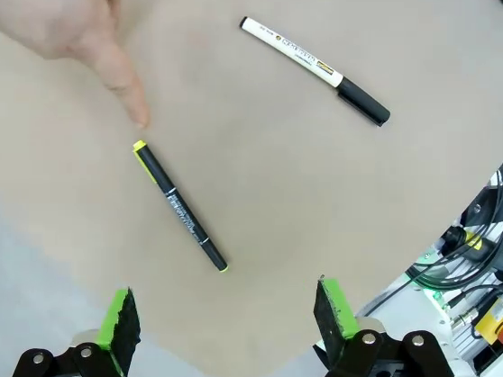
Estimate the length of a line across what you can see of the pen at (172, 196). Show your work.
Physical span ≈ 13.3 cm
Opposite edges: (136, 143), (223, 271)
Span in pixels = √((223 - 136)² + (271 - 143)²) = 155 px
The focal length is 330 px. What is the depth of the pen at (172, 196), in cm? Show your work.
Depth = focal length · physical span / span in pixels = 330 · 13.3 / 155 = 28.3 cm
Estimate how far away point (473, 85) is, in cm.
22.3
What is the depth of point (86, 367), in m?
0.087
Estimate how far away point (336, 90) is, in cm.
23.9
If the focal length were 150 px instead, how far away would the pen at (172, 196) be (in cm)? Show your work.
Depth = focal length · physical span / span in pixels = 150 · 13.3 / 155 = 12.9 cm
